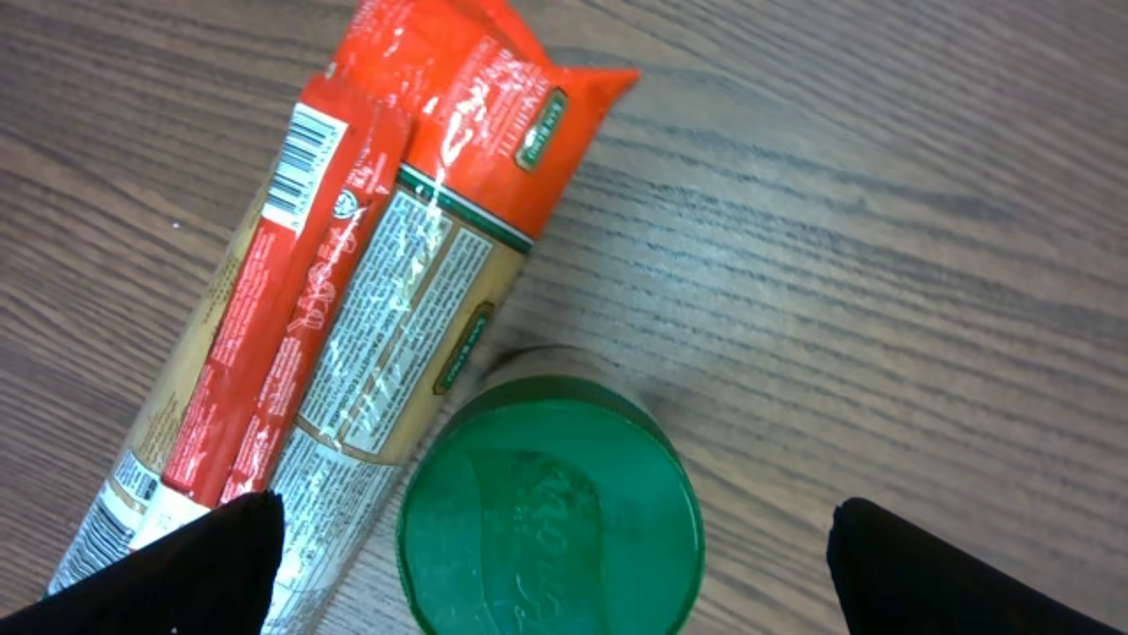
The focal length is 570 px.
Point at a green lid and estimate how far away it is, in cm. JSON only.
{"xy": [554, 538], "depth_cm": 11.6}
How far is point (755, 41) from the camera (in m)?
0.194
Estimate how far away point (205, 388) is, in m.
0.161
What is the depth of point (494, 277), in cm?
17.7
